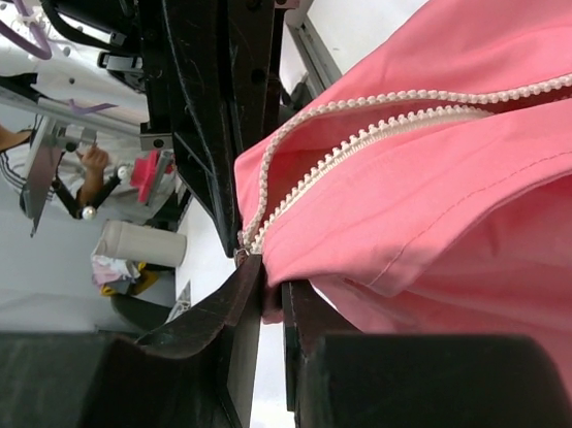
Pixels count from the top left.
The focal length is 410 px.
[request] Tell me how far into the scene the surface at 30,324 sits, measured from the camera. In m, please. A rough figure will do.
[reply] 2.36m.
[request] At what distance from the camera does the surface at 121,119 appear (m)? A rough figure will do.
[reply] 0.76m.
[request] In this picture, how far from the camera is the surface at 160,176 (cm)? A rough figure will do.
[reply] 144cm.
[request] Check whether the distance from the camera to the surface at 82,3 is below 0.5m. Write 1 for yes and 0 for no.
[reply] 1
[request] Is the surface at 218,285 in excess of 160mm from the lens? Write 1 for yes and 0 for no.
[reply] 0
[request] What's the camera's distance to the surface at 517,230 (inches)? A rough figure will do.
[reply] 6in.
